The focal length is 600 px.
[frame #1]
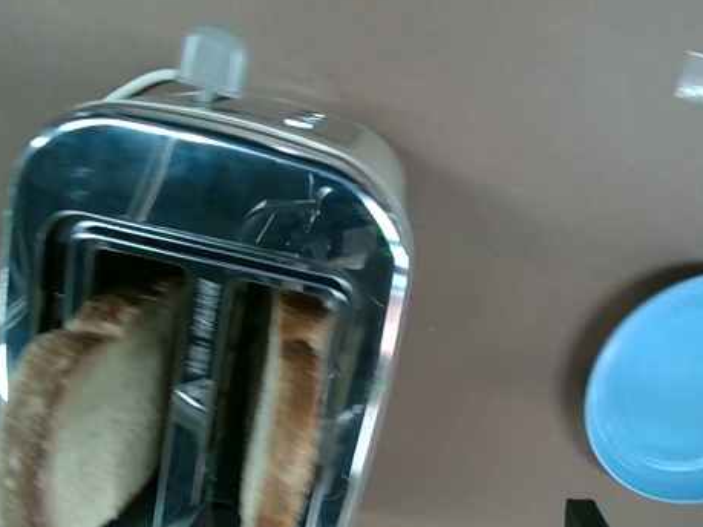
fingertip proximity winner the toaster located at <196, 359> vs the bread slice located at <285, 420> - the bread slice
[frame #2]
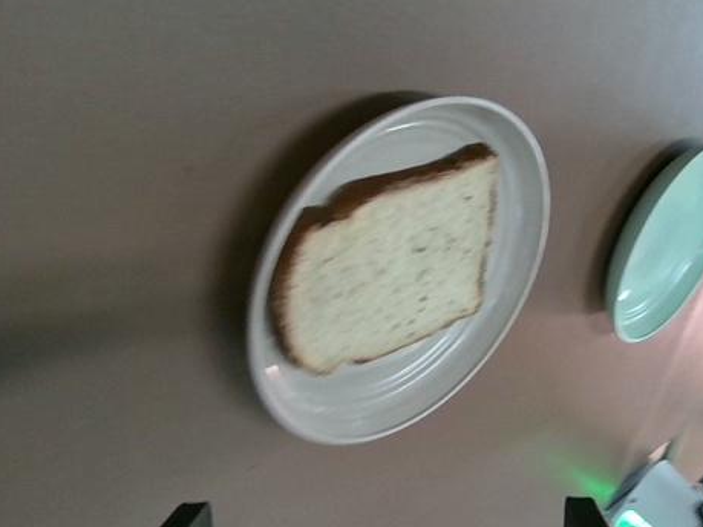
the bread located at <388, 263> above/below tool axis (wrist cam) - up 6.2 cm
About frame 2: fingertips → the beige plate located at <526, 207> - 23.4 cm
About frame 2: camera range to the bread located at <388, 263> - 30.2 cm
